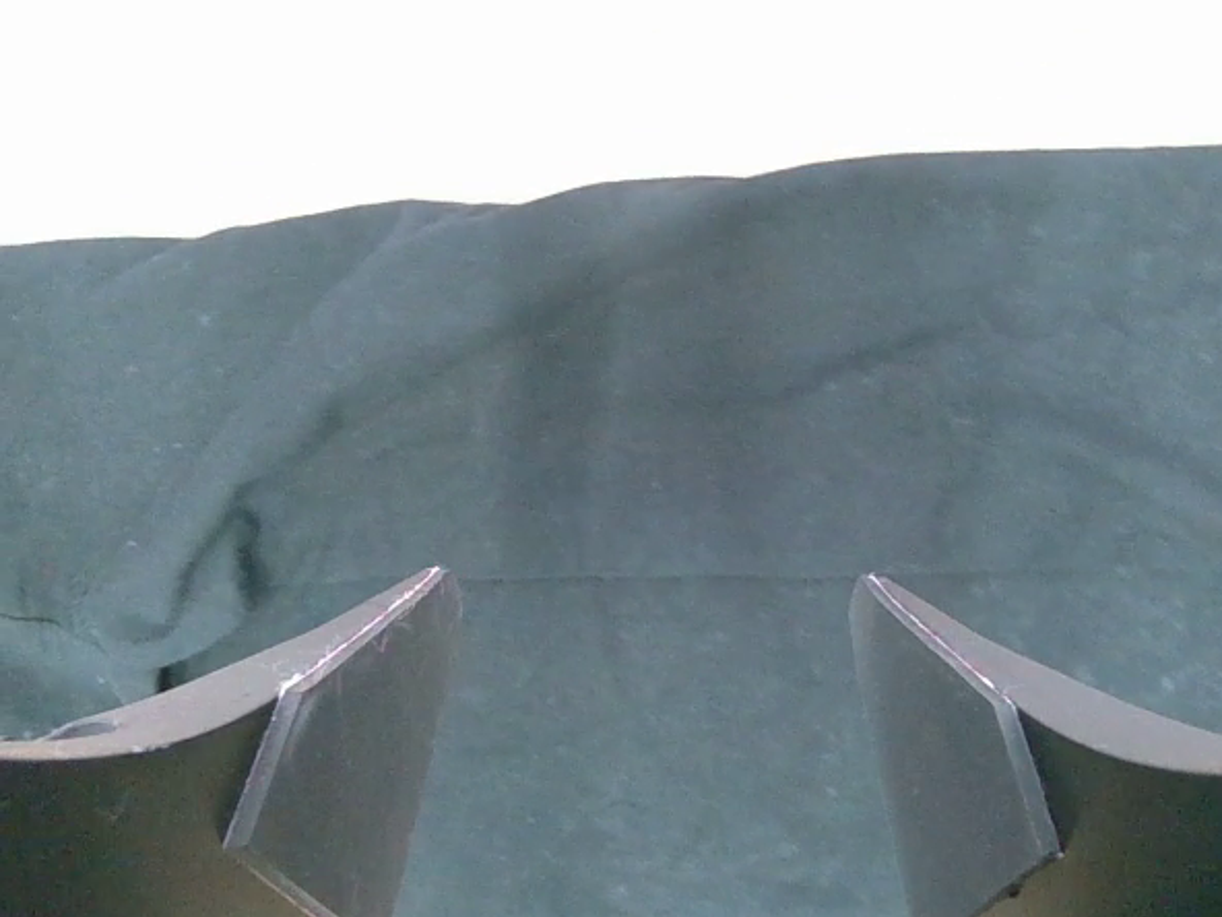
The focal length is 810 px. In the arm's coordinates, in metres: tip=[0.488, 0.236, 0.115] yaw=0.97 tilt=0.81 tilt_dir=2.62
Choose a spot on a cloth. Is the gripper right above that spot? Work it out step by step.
Cloth: at (661, 372)
Where the gripper would land: (679, 534)
Gap right in the picture: about -0.006 m
Gap up in the picture: about 0.047 m
Picture right, in the arm's axes = (cos(yaw), sin(yaw)) = (cos(0.97), sin(0.97)) = (0.565, 0.825)
Picture up, in the arm's axes = (-sin(yaw), cos(yaw)) = (-0.825, 0.565)
Move = gap right * picture right + gap up * picture up = -0.006 * (0.565, 0.825) + 0.047 * (-0.825, 0.565) = (-0.042, 0.022) m
New position = tip + move = (0.488, 0.236) + (-0.042, 0.022) = (0.446, 0.258) m
Length of the move = sqrt((-0.042)^2 + 0.022^2) = 0.047 m
Lined up (within 0.02 m)? 0.047 >= 0.02, so no
